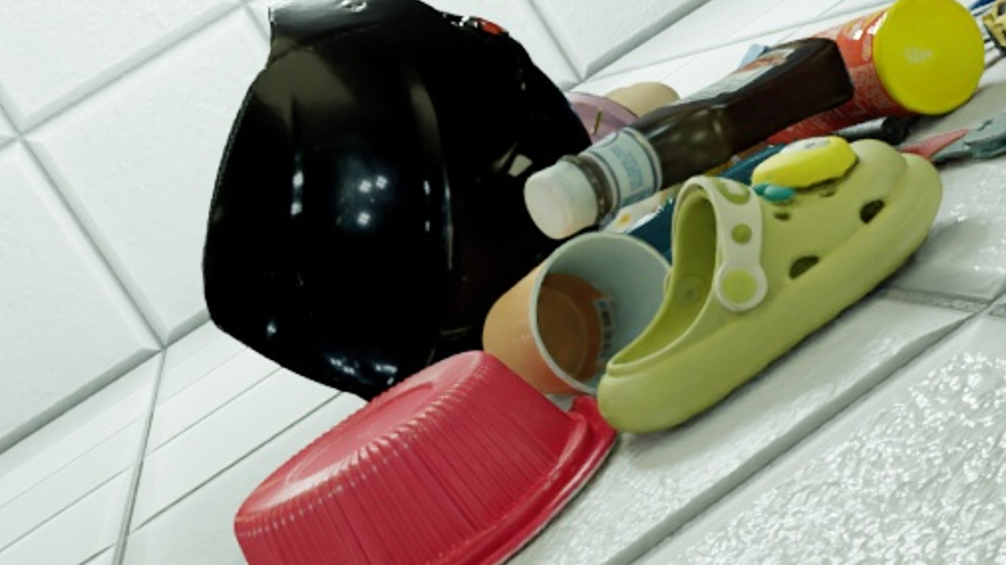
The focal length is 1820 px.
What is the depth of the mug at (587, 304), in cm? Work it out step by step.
Edge pixels: (632, 235), (522, 378)
Actual span ≈ 9.0 cm
Span in pixels = √((632 − 522)² + (378 − 235)²) = 180 px
Depth = focal length × actual span / span in pixels = 1820 × 9.0 / 180 = 91.0 cm
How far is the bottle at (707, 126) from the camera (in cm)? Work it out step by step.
Edge pixels: (530, 217), (844, 60)
Actual span ≈ 18.7 cm
Span in pixels = √((844 − 530)² + (217 − 60)²) = 351 px
Depth = focal length × actual span / span in pixels = 1820 × 18.7 / 351 = 97.0 cm
